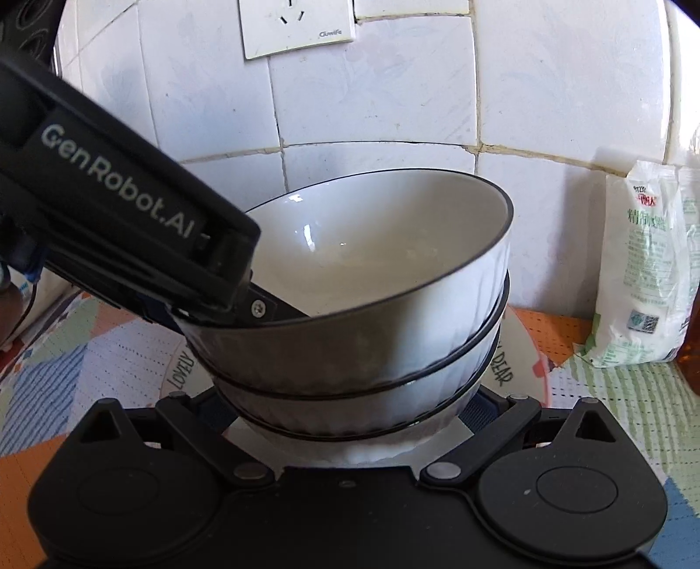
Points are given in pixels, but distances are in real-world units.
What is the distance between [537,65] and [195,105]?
0.276 m

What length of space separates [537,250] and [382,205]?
0.148m

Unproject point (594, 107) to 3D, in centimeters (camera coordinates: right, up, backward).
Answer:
(16.1, 12.7, -13.6)

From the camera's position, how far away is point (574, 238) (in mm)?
196

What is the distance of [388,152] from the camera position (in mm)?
214

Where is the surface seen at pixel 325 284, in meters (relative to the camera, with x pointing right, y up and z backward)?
(-0.010, 0.009, -0.155)

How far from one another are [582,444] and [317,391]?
0.063 m

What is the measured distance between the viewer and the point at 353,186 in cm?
14.3

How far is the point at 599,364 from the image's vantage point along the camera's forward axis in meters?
0.182

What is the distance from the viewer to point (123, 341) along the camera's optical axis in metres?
0.254

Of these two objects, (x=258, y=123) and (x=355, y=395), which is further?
(x=258, y=123)

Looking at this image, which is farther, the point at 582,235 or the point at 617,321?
the point at 582,235

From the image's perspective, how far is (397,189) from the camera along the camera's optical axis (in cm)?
13.7

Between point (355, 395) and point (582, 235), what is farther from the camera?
point (582, 235)

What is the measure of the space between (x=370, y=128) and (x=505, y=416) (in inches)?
8.01

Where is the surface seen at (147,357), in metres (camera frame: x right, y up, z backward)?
(-0.169, -0.047, -0.236)

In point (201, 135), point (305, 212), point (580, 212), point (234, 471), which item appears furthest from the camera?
point (201, 135)

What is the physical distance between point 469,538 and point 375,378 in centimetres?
3.7

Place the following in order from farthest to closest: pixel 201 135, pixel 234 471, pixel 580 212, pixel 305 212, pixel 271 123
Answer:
pixel 201 135 > pixel 271 123 > pixel 580 212 > pixel 305 212 > pixel 234 471

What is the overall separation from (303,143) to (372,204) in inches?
4.97

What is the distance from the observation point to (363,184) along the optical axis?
0.142 m

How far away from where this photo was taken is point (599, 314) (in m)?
0.182

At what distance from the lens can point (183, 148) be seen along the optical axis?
0.875 feet
